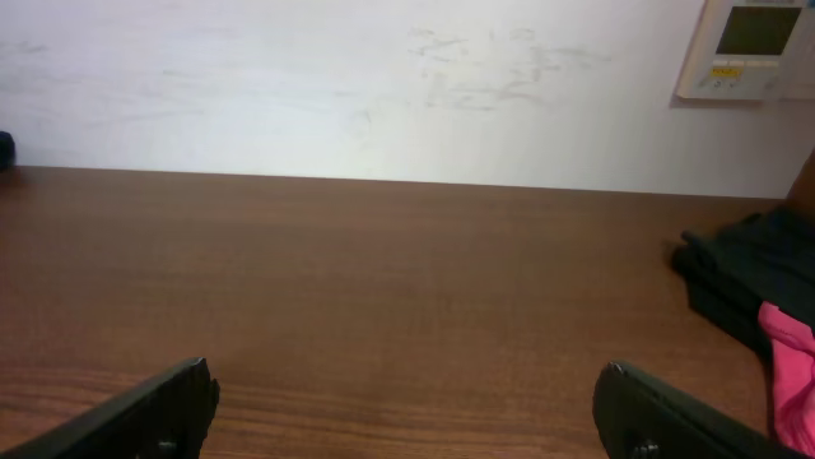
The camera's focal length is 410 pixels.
<question>Would the gripper still be short of the garment @ [787, 332] after advancing 4 inches in the direction it points? True or false?</question>
<answer>True</answer>
<question>Which way is the garment @ [787, 332], left or right of the gripper jaws?</question>
<answer>Right</answer>
